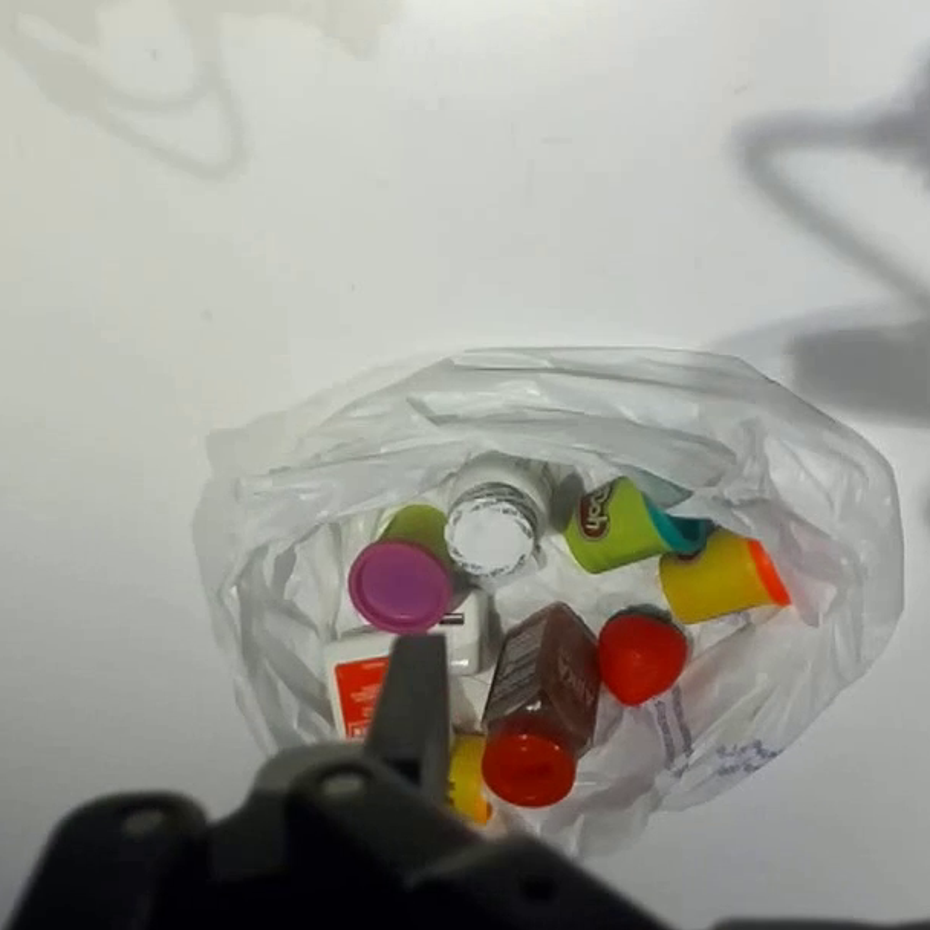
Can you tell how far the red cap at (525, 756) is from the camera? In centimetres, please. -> 50.3 cm
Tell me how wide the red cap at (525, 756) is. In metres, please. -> 0.044 m
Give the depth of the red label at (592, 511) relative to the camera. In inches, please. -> 21.9 in
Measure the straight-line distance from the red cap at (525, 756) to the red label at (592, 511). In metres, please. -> 0.127 m
